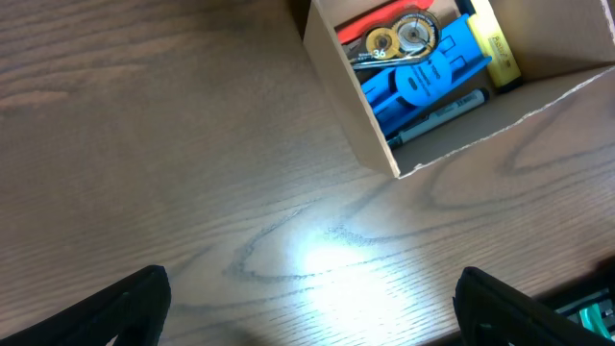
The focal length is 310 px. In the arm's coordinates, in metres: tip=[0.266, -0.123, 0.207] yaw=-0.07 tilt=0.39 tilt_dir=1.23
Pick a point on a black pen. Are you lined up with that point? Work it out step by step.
Black pen: at (437, 114)
Where the gripper would land: (284, 188)
Offset right in the image ≈ 0.146 m
Offset up in the image ≈ 0.075 m
Image right, in the arm's axes = (cos(yaw), sin(yaw)) = (cos(-0.07), sin(-0.07)) = (0.998, -0.070)
Image up, in the arm's axes = (-sin(yaw), cos(yaw)) = (0.070, 0.998)
Move = offset right × image right + offset up × image up = 0.146 × (0.998, -0.070) + 0.075 × (0.070, 0.998) = (0.151, 0.065) m
Goal = tip + move = (0.266, -0.123) + (0.151, 0.065) = (0.417, -0.058) m
Distance to move = √(0.151² + 0.065²) = 0.164 m
Lined up (within 0.02 m)? 0.164 ≥ 0.02, so no
